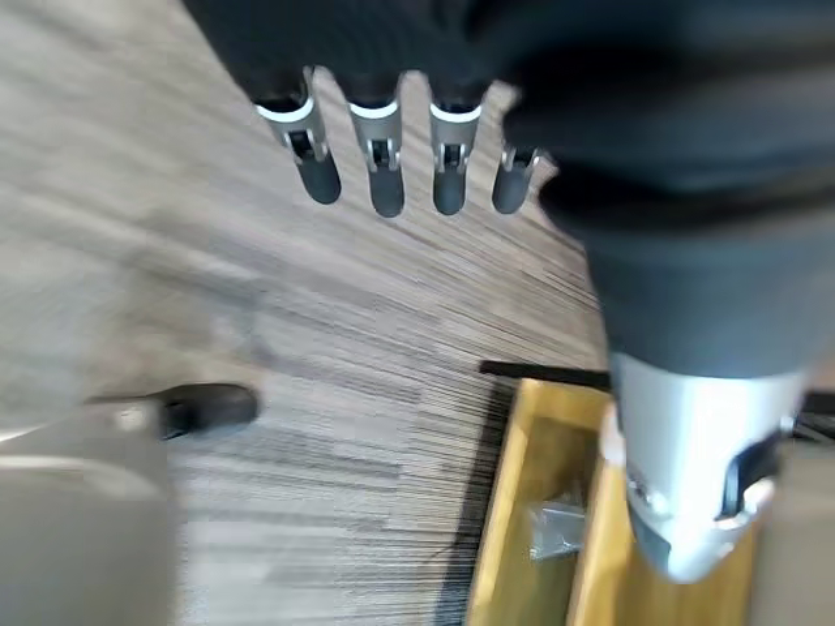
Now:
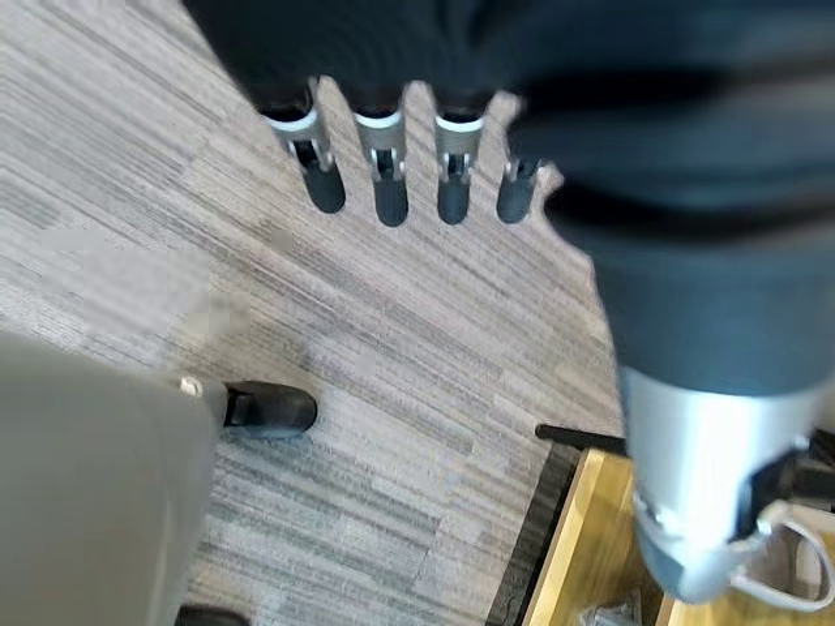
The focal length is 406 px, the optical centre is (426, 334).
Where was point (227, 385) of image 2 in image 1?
[158, 400]
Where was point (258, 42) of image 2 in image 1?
on the gripper
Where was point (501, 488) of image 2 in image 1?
[453, 424]
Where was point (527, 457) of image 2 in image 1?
[474, 392]
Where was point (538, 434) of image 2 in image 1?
[481, 371]
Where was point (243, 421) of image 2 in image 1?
[184, 429]
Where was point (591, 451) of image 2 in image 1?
[529, 379]
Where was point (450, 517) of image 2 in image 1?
[410, 459]
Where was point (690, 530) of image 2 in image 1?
moved
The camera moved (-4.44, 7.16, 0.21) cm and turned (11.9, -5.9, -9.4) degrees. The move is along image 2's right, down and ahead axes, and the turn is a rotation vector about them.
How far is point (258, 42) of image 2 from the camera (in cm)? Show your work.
Match in image 1: it moves with the camera, so can't triangulate
Estimated depth ≈ 7.0 cm
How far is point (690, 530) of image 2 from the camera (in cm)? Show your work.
Match in image 1: it moved, so can't triangulate
Estimated depth ≈ 12.1 cm
